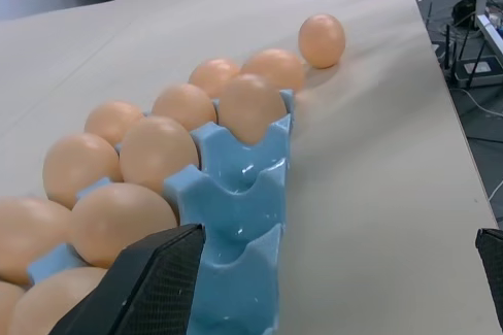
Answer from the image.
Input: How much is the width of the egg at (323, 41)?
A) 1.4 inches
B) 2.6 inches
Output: A
